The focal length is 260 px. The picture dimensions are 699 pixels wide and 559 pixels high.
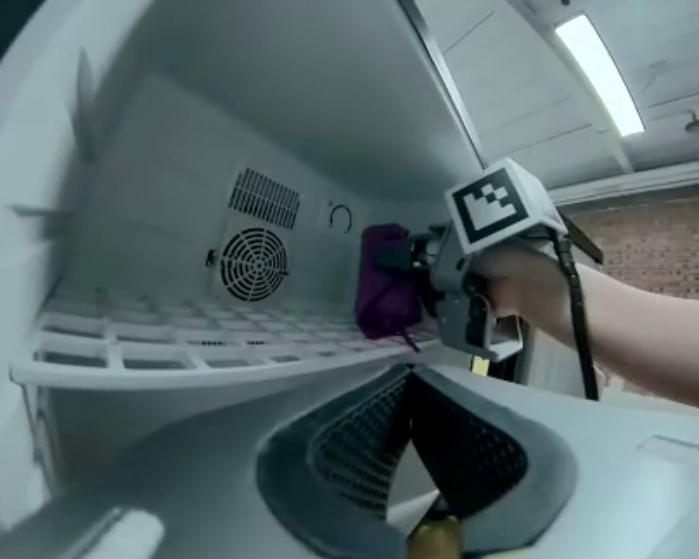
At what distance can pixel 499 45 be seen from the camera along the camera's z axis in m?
1.186

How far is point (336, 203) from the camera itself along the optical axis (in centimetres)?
37.2

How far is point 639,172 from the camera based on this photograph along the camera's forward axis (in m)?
1.441

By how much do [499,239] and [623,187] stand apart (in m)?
3.174

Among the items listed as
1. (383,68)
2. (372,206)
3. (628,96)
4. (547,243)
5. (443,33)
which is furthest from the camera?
(443,33)

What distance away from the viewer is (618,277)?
74.73 inches

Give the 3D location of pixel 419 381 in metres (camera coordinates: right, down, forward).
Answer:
(0.026, 0.041, 0.099)

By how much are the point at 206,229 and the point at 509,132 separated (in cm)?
293.5

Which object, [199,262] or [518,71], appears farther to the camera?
[518,71]

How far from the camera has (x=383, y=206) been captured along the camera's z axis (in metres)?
0.398

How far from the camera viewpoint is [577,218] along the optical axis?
2388 mm

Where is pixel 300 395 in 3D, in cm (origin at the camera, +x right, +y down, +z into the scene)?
(-1.8, 4.0, 9.0)

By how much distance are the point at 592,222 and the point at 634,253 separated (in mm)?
647

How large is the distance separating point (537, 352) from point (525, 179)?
248mm

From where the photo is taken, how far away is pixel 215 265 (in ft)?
0.859

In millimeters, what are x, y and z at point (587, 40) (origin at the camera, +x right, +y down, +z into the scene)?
(1181, -1238, 645)

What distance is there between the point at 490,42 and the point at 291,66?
81.60 inches

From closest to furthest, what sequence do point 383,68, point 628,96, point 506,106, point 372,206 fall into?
point 383,68, point 372,206, point 628,96, point 506,106

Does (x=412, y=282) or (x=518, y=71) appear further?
(x=518, y=71)

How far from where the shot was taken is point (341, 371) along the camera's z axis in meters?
0.168

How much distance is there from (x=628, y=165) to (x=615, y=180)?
22.8cm

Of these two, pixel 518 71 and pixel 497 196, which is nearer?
pixel 497 196

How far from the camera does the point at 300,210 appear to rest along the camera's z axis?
12.99 inches
